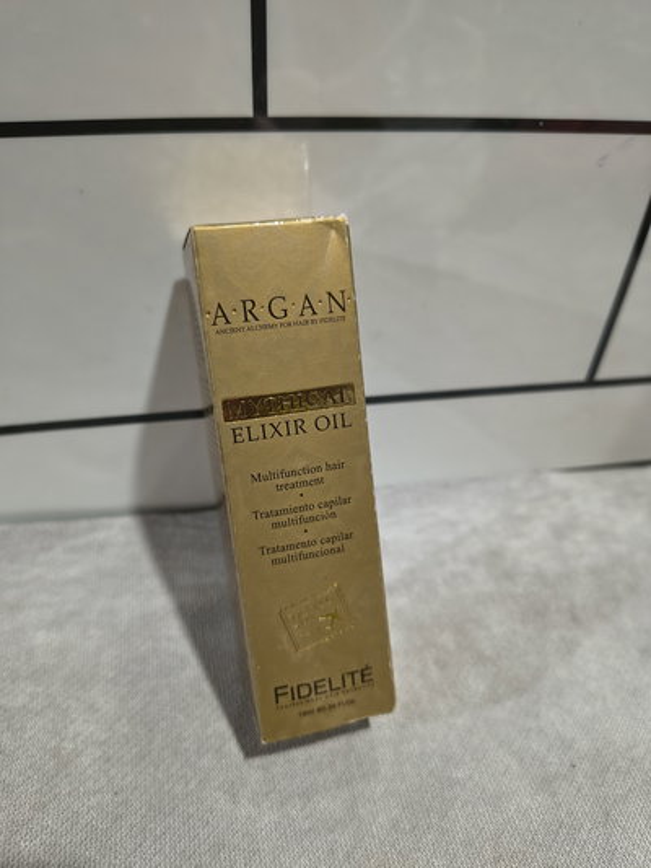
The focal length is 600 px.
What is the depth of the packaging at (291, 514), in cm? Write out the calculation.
Endpoints: (264, 220), (317, 735)
Physical size ≈ 12.0 cm
Size in pixels = sqrt((317 - 264)^2 + (735 - 220)^2) = 518 px
Depth = focal length * physical size / size in pixels = 600 * 12.0 / 518 = 13.9 cm
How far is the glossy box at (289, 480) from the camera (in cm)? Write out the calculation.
Endpoints: (265, 222), (316, 735)
Physical size ≈ 11.9 cm
Size in pixels = sqrt((316 - 265)^2 + (735 - 222)^2) = 516 px
Depth = focal length * physical size / size in pixels = 600 * 11.9 / 516 = 13.8 cm
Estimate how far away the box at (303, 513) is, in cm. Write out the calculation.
Endpoints: (260, 222), (319, 735)
Physical size ≈ 11.9 cm
Size in pixels = sqrt((319 - 260)^2 + (735 - 222)^2) = 516 px
Depth = focal length * physical size / size in pixels = 600 * 11.9 / 516 = 13.8 cm
